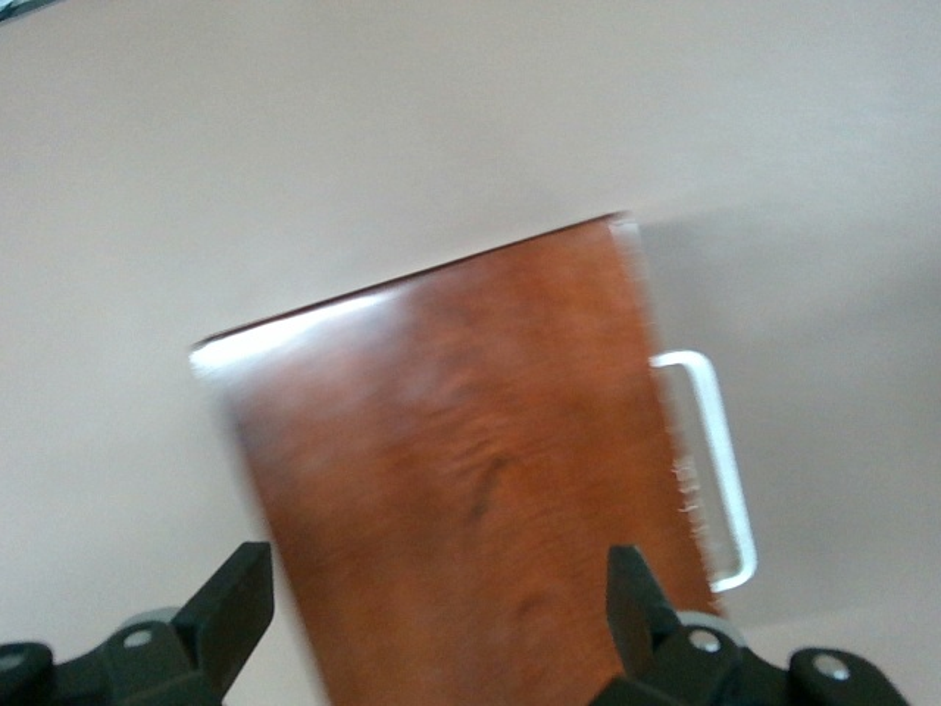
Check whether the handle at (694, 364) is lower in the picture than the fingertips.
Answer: no
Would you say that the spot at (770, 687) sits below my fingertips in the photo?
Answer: yes
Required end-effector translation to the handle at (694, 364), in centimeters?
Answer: 20.9 centimetres to the right, 2.7 centimetres up, 35.6 centimetres forward
